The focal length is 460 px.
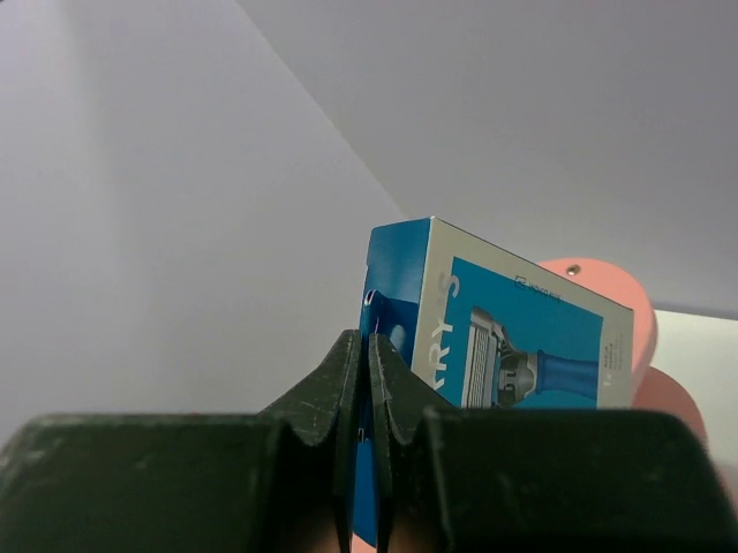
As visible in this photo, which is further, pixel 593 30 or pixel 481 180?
pixel 481 180

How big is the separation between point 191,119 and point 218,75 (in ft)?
0.310

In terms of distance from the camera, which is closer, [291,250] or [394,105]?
[394,105]

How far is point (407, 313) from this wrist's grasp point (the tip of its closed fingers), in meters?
0.018

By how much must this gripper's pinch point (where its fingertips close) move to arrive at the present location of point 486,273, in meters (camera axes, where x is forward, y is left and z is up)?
(0.025, -0.049, 0.019)

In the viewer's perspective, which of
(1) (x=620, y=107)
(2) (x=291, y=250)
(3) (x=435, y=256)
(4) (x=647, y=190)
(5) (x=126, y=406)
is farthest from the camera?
(2) (x=291, y=250)

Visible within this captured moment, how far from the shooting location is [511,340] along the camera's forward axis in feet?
0.606

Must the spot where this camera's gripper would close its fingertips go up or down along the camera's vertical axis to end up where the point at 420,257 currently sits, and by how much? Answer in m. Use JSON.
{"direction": "up", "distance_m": 0.025}

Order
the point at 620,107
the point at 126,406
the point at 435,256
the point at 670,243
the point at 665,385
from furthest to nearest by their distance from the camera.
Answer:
the point at 126,406
the point at 670,243
the point at 620,107
the point at 665,385
the point at 435,256

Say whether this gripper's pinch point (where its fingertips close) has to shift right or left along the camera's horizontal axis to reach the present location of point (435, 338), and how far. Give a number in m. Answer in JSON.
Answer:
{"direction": "right", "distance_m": 0.027}

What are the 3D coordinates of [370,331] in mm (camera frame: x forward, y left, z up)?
(152, -1, -19)

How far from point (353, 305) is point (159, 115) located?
1.679ft

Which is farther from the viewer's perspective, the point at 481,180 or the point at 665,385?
the point at 481,180

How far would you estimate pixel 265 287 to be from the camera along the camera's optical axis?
34.01 inches

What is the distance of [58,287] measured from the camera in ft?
2.212

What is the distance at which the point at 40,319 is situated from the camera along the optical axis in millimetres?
664

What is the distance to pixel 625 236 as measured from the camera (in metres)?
0.686

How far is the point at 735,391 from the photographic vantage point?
0.596 meters

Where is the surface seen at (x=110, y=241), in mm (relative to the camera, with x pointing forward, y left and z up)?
(712, 406, 53)

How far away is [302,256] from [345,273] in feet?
0.349

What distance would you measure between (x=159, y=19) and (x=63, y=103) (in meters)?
0.208

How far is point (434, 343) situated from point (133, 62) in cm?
77.3

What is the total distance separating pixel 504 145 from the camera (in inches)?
27.26

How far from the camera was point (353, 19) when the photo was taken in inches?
26.68

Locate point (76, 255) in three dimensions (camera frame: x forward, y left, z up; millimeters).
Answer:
(686, 442, 30)

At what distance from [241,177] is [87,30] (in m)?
0.311

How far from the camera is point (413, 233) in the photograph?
161 mm
